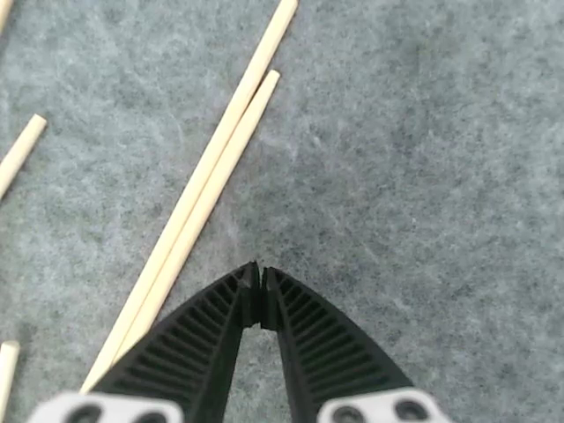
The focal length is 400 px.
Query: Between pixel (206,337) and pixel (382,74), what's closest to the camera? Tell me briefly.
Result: Looks like pixel (206,337).
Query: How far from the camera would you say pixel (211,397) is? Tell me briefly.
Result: Close to 8.5 cm.
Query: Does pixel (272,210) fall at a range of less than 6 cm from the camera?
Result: No
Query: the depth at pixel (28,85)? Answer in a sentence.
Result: It's 14.3 cm away.
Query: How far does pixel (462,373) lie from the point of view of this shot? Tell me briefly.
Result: Close to 13.1 cm.
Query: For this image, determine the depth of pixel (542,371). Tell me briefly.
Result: Somewhere near 12.9 cm.
